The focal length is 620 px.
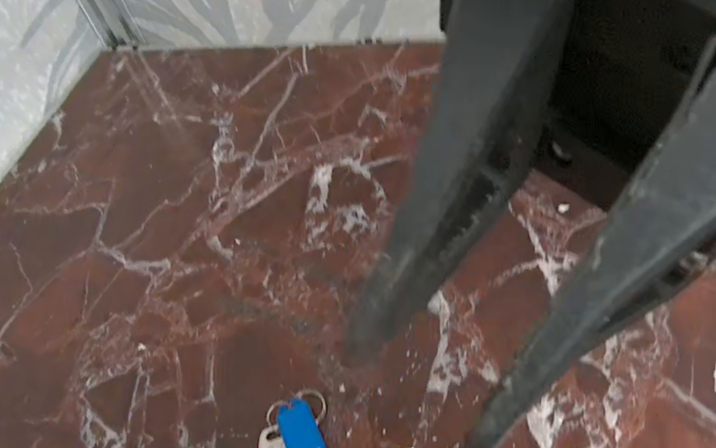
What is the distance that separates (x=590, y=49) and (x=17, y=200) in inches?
23.46

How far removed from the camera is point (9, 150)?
66.0 centimetres

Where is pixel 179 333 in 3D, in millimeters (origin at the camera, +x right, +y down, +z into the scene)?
(-126, 76, 451)

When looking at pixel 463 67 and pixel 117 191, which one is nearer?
pixel 463 67

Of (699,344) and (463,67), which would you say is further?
(699,344)

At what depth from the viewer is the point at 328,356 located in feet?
1.337

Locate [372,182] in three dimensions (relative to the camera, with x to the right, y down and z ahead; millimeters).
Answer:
(13, -29, 503)

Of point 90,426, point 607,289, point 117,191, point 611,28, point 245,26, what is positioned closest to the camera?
point 607,289

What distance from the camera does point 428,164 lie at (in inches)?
4.41

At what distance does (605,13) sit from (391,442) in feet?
0.953

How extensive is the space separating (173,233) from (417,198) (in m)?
0.440

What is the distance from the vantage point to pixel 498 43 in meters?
0.113

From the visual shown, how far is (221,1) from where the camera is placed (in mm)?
744

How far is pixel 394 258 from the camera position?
111 millimetres

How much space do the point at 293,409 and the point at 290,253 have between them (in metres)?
0.128

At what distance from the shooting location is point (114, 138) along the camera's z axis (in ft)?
2.060

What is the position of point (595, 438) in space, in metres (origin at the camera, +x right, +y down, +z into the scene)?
(0.134, 0.113, 0.329)

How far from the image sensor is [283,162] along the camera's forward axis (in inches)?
21.42

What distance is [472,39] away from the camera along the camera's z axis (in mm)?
114

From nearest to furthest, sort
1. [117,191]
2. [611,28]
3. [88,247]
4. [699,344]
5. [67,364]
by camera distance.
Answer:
[611,28] < [699,344] < [67,364] < [88,247] < [117,191]

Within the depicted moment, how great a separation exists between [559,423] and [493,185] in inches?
9.77

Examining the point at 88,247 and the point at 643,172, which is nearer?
the point at 643,172

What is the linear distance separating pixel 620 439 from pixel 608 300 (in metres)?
0.270
